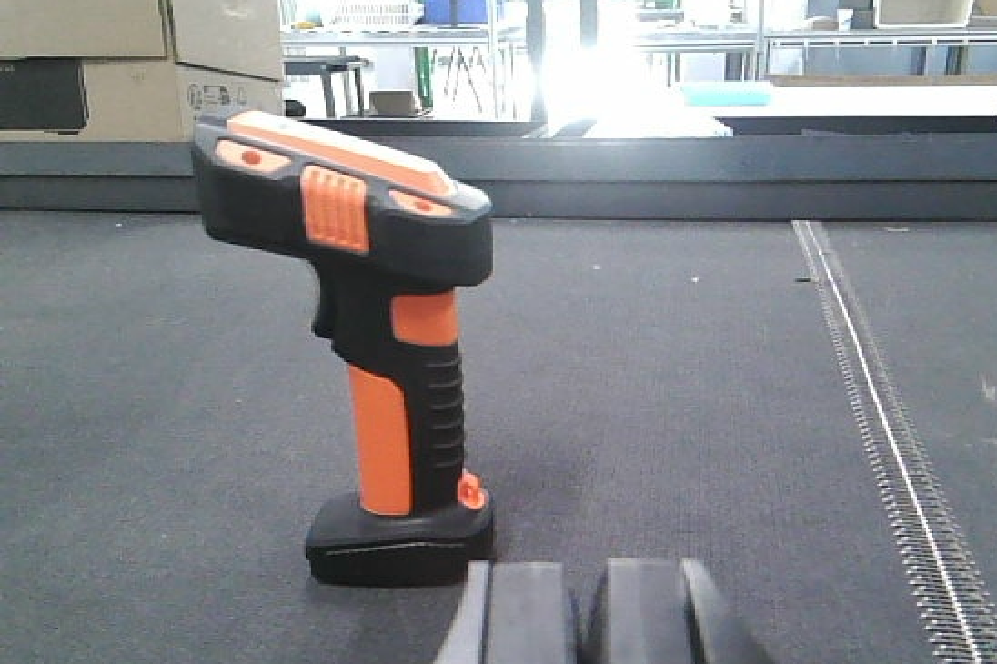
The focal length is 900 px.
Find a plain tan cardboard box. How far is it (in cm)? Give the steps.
Position in the image: (142, 100)
Edges: (140, 60), (140, 140)
Size in the image = 140 - 60 = 80 px
Physical size ≈ 8.6 cm
Depth = focal length * physical size / size in the image = 900 * 8.6 / 80 = 96.8 cm
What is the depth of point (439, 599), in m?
0.372
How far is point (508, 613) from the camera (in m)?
0.100
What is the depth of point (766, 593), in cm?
36.8
